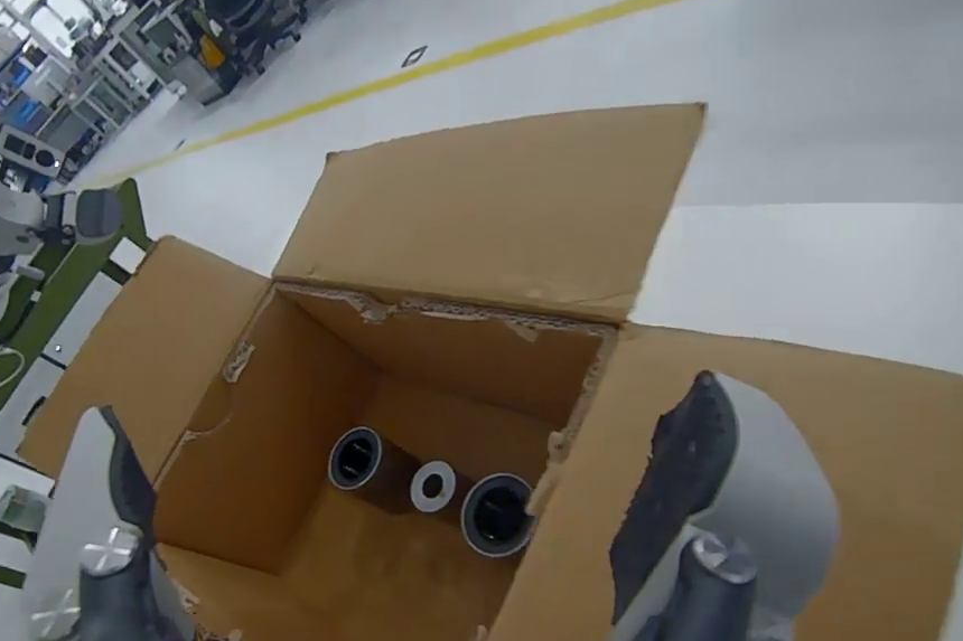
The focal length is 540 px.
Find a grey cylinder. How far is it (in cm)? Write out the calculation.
Location: (368, 467)
Edge pixels: (363, 499), (389, 441)
Size in the image = √((389 - 363)² + (499 - 441)²) = 64 px
Actual size ≈ 4.7 cm
Depth = focal length · actual size / size in the image = 540 · 4.7 / 64 = 39.7 cm
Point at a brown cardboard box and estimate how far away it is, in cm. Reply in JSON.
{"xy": [454, 290], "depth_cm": 30.0}
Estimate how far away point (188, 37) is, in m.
3.693
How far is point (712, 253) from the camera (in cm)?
39.6
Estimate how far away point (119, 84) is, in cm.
460.3
